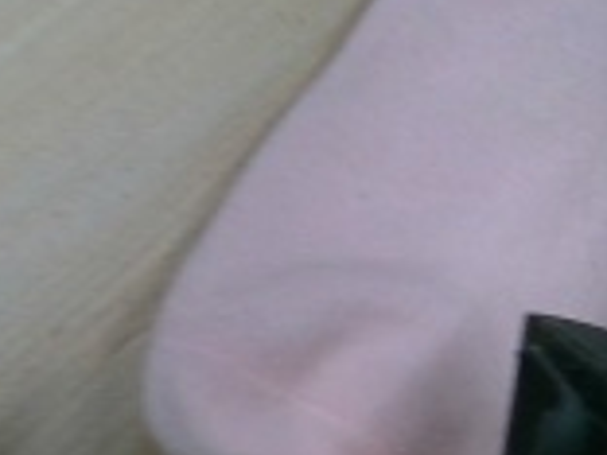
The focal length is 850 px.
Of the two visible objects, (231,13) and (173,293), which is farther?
(231,13)

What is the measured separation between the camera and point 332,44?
0.147 m

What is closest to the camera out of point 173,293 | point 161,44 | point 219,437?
point 219,437

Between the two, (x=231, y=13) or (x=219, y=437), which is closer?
(x=219, y=437)

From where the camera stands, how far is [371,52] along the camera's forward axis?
5.72 inches

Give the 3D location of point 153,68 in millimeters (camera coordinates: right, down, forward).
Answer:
(-25, -26, 138)

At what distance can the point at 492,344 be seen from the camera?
4.27 inches

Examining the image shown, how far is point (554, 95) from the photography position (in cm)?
14.7

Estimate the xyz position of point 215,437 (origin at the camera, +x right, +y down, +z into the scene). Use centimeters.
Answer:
(-1.0, 2.4, 9.3)

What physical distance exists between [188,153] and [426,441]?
59 millimetres

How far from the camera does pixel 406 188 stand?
0.134 metres

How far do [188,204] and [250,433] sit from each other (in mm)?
46

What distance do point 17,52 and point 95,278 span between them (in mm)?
41

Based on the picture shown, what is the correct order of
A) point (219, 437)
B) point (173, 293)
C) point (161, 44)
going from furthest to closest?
point (161, 44), point (173, 293), point (219, 437)

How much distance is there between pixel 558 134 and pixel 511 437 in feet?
0.205

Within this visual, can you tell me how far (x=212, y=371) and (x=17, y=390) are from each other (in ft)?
0.108

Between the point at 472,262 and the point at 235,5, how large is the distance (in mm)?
62

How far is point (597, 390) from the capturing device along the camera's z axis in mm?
84

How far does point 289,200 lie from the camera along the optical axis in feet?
0.427

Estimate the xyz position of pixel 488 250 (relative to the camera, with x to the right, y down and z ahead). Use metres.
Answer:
(0.024, 0.004, 0.122)

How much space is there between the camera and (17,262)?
12.0 cm

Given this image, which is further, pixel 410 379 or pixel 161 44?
pixel 161 44

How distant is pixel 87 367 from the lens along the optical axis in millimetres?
115
